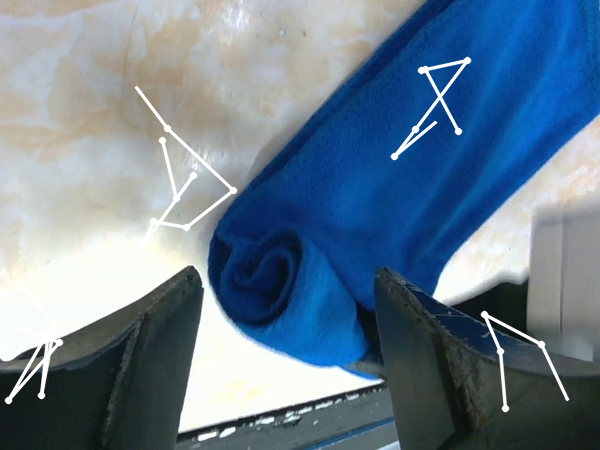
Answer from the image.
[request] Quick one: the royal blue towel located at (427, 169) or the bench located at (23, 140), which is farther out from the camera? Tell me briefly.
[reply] I think the royal blue towel.
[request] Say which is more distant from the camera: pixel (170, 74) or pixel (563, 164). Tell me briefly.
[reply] That would be pixel (563, 164).
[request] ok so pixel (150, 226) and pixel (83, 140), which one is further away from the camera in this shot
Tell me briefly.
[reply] Probably pixel (150, 226).
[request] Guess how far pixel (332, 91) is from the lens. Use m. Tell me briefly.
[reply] About 0.172 m.
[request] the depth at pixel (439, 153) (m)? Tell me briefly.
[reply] Approximately 0.214 m.
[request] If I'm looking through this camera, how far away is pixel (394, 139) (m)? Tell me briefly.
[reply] 0.193 m.
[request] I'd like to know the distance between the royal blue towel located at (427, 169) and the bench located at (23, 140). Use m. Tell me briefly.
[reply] About 0.179 m.
